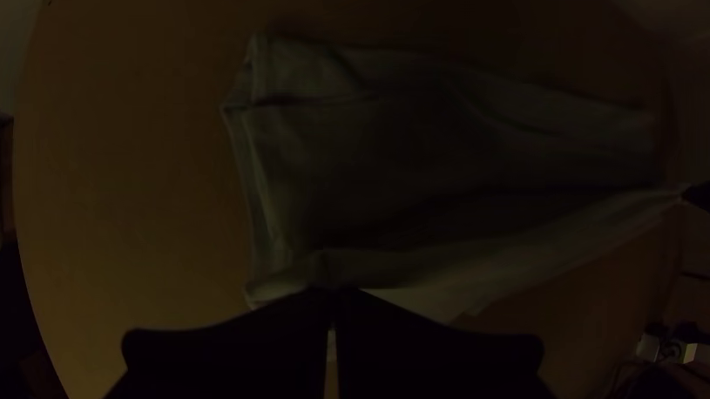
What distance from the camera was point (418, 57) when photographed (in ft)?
0.655

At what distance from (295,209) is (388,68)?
0.369 ft

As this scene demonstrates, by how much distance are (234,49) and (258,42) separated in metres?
0.054

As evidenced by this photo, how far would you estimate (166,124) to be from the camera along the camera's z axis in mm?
195

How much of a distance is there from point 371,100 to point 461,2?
0.180m

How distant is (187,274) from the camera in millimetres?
199

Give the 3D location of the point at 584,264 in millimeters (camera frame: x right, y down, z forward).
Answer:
(278, 74, 277)

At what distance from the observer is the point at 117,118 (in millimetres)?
185

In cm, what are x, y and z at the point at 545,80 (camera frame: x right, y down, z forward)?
(21.2, -13.2, 26.4)

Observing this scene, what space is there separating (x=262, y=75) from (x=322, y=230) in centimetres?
10.4

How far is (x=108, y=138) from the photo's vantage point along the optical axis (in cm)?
18.4

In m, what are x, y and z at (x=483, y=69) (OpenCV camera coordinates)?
(0.119, -0.119, 0.240)

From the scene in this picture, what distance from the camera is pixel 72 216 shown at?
0.577 feet

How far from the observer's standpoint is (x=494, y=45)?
0.251 metres

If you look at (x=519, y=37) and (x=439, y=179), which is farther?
(x=519, y=37)

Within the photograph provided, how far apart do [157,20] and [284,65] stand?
153 millimetres

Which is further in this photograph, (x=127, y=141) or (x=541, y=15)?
(x=541, y=15)

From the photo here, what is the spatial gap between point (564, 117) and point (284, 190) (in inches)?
11.27

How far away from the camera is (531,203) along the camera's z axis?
211mm

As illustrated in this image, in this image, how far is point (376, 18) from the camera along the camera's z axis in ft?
0.744
